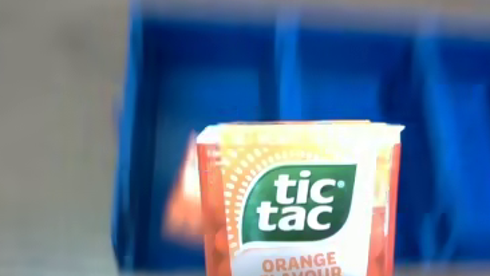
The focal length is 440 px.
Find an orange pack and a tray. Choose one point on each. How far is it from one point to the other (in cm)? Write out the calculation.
Orange pack: pixel (296, 176), depth ≈ 7.4 cm
Tray: pixel (240, 60), depth ≈ 32.6 cm
Gap in the image plane ≈ 8.4 cm
Depth gap = 32.6 − 7.4 = 25.2 cm
Straight-line distance = √(gap in the image plane² + depth gap²) = √(8.4² + 25.2²) = 26.6 cm
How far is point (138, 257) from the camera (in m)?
0.270
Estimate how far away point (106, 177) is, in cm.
30.8
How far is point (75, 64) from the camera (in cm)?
33.3
